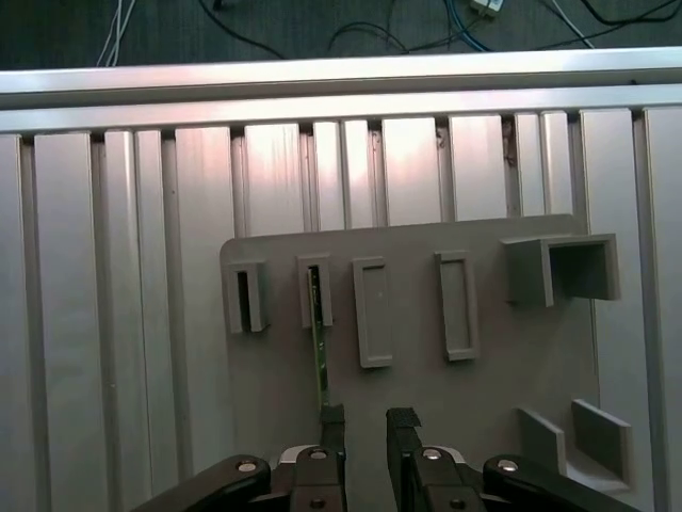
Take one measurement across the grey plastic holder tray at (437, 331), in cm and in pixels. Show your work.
True size ≈ 20.7 cm
Edge pixels: (231, 379), (593, 353)
Size in pixels = sqrt((593 - 231)^2 + (379 - 353)^2) = 363 px
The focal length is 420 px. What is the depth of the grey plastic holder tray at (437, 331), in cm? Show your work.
Depth = focal length * true size / size in pixels = 420 * 20.7 / 363 = 24.0 cm
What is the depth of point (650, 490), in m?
0.25
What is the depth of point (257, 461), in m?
0.11
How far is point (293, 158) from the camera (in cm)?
24.3
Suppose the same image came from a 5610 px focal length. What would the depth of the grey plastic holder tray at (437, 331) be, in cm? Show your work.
Depth = focal length * true size / size in pixels = 5610 * 20.7 / 363 = 319.9 cm
